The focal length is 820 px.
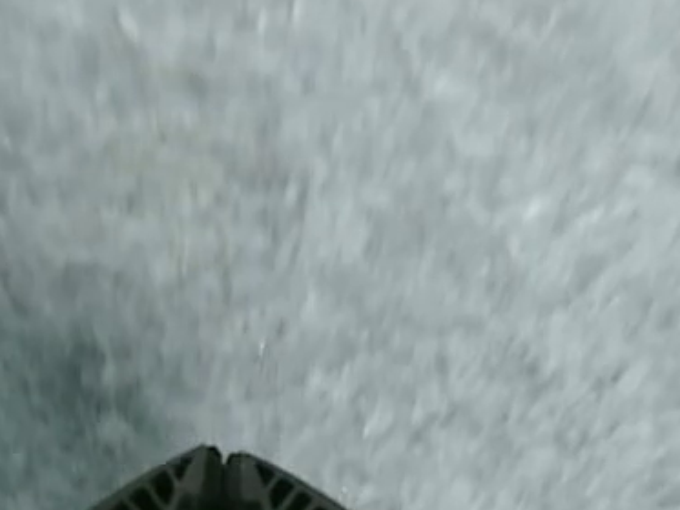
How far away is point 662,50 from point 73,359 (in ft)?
0.628

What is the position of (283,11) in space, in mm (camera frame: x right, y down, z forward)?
(-16, -70, 245)

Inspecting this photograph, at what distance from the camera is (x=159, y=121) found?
225mm

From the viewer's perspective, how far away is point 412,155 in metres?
0.229

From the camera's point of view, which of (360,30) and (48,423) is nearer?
(48,423)

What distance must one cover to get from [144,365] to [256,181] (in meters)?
0.058

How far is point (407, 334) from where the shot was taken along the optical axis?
0.206 m

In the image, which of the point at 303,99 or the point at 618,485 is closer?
the point at 618,485

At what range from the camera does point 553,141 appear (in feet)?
0.774

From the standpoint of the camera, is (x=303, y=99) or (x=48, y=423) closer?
(x=48, y=423)

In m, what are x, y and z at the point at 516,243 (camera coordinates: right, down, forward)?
(0.047, -0.003, 0.221)

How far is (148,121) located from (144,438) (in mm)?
87

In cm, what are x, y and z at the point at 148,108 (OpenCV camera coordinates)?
(-5.2, -4.0, 22.6)

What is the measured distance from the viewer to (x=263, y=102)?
23.1 centimetres

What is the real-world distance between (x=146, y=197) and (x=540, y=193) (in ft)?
0.347

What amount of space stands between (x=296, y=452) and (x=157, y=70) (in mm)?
113

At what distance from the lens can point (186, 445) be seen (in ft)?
0.617

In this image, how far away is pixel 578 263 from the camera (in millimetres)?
220

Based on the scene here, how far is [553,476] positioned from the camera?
0.195 m

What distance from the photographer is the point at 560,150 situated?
0.770 feet

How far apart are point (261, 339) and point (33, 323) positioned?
55 mm
